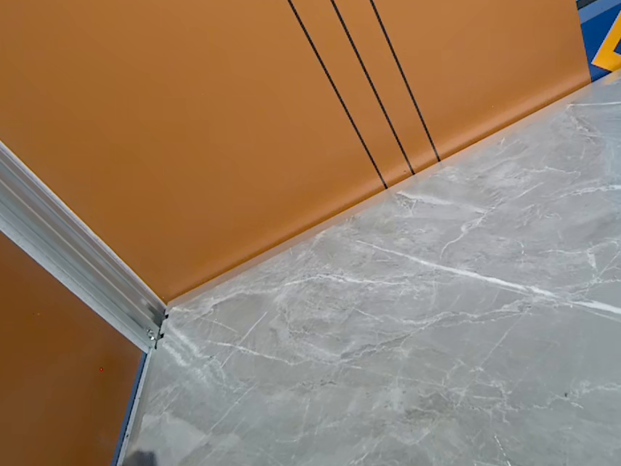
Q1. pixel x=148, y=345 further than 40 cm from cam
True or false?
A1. True

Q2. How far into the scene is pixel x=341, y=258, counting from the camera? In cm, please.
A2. Looks like 52.1 cm.

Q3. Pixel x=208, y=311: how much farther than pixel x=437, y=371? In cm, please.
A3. Around 21.8 cm deeper.

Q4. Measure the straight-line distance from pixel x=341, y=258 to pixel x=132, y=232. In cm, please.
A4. Estimated: 25.8 cm.

